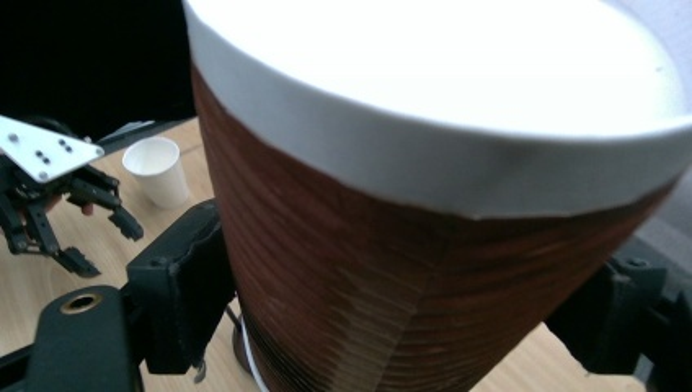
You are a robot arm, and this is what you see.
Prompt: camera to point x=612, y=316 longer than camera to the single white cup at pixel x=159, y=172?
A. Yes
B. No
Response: B

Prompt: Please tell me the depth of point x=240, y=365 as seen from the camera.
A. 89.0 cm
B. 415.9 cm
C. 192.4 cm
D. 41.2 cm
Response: D

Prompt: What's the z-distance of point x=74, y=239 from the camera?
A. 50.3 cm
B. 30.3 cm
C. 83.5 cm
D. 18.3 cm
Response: A

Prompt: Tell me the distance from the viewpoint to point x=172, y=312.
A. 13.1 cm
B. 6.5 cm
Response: B

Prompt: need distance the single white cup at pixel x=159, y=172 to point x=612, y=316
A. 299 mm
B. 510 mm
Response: B

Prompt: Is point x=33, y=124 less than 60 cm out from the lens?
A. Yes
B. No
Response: A

